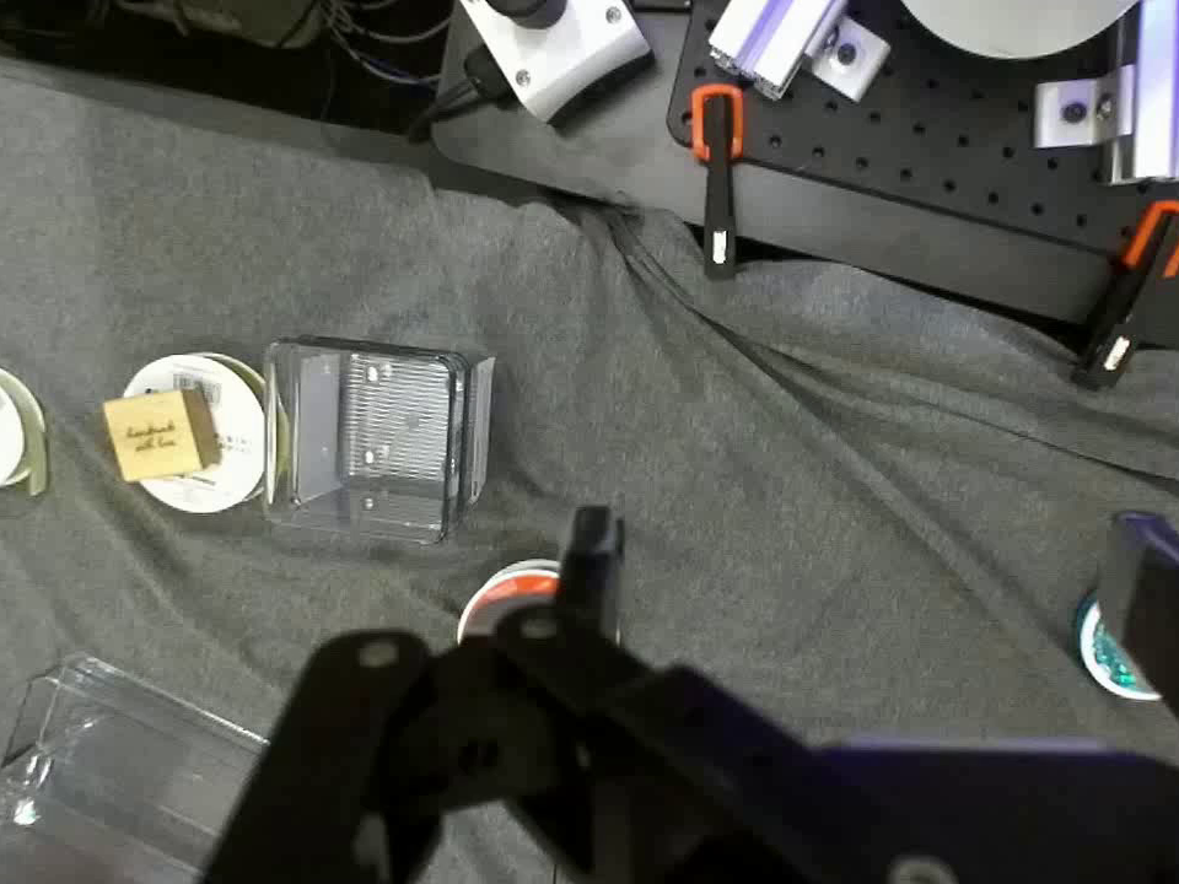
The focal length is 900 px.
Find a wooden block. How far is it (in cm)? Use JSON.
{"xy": [157, 436], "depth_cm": 54.1}
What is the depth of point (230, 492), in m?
0.570
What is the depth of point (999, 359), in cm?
51.3
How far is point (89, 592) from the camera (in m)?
0.609
